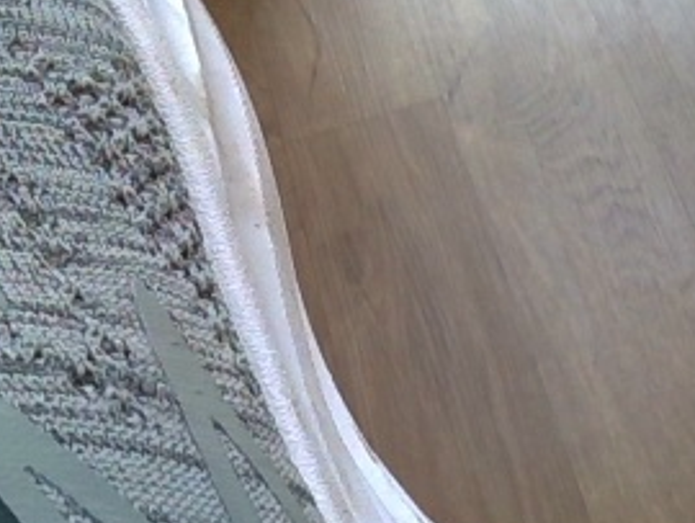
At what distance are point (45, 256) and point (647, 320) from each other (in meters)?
0.531

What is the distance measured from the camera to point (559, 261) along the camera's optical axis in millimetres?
610

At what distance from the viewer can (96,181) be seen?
107 mm

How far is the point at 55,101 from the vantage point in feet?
0.371

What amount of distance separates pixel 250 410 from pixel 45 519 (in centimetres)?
3.7

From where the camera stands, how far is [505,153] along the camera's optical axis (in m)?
0.653

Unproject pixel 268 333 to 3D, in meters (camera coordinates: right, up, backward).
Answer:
(-0.010, -0.009, -0.129)

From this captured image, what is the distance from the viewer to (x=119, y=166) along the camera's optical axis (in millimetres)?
113

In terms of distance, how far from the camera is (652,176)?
63.0 cm

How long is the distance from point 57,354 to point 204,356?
0.020 meters

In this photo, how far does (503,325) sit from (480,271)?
3.7 cm

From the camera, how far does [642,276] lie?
0.598m

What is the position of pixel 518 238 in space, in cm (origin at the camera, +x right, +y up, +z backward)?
(9.9, 1.2, -62.1)

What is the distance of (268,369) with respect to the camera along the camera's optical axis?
123 mm

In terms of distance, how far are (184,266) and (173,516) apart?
0.041 m

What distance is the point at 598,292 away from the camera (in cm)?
59.7

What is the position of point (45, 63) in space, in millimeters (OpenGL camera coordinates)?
(-34, 22, -118)
